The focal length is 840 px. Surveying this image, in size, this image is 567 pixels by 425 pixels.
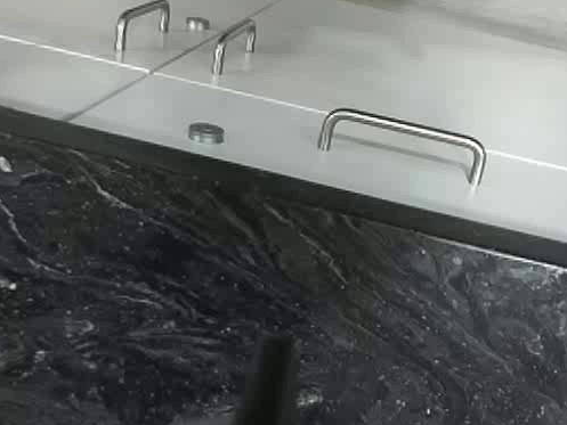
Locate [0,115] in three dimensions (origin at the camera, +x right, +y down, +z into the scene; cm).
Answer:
(-15.2, -5.1, 47.5)

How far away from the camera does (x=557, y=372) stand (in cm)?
44.0

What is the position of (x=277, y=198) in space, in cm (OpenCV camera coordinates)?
(-0.2, -0.7, 44.1)

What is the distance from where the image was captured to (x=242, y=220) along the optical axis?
447mm

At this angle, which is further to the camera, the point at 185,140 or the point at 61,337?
the point at 61,337

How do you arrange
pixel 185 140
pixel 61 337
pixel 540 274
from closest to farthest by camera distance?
pixel 540 274
pixel 185 140
pixel 61 337

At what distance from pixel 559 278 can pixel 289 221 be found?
5.69 inches

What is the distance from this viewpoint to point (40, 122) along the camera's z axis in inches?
18.57

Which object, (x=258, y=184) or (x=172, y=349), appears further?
(x=172, y=349)

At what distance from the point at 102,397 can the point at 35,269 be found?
0.279 feet

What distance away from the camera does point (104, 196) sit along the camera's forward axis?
45.8 centimetres

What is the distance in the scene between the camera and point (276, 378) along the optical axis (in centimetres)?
13.6

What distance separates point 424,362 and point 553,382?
0.071 m

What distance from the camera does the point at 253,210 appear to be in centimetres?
44.5

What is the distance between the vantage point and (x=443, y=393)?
0.455m

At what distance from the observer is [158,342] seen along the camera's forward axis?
480 mm

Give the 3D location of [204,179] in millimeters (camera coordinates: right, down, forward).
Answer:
(-40, -17, 445)

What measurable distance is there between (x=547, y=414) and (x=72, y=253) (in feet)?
0.911

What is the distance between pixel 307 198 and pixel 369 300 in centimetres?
6.4

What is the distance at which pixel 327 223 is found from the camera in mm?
439

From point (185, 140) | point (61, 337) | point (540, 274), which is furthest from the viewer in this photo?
point (61, 337)

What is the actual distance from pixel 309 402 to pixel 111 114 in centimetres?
19.8
